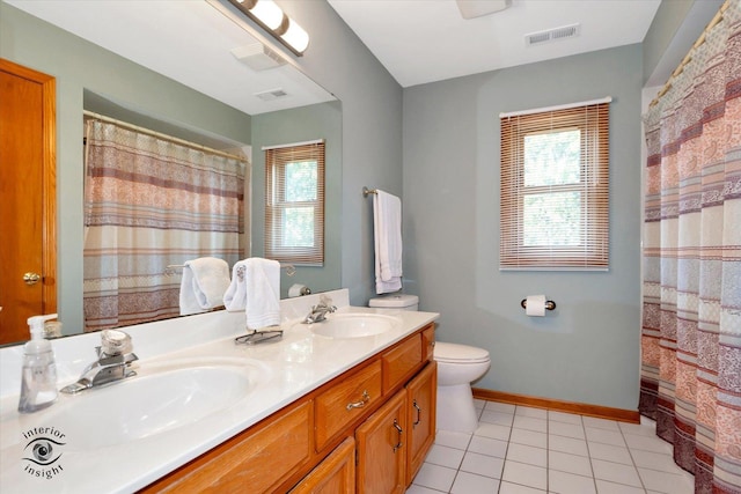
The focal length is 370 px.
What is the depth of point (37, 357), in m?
0.725
